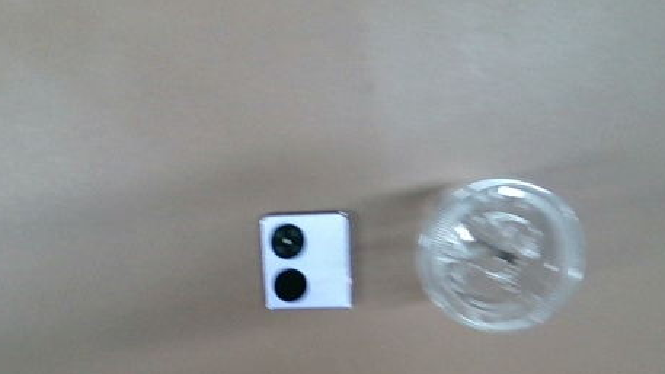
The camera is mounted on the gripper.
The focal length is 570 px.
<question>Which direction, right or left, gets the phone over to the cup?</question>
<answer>Right.</answer>
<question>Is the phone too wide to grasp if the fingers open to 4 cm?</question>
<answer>Yes.</answer>
